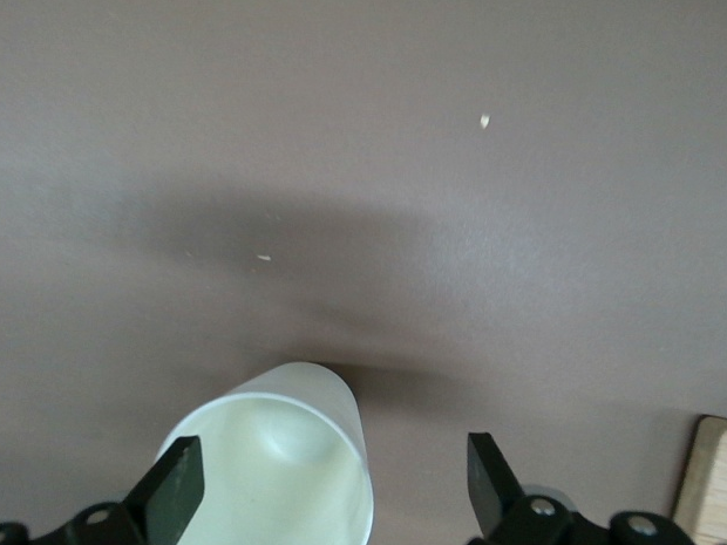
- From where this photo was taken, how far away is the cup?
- roughly 216 mm
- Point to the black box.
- not in this picture
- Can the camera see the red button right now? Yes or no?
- no
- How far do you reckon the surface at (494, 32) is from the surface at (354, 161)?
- roughly 92 mm
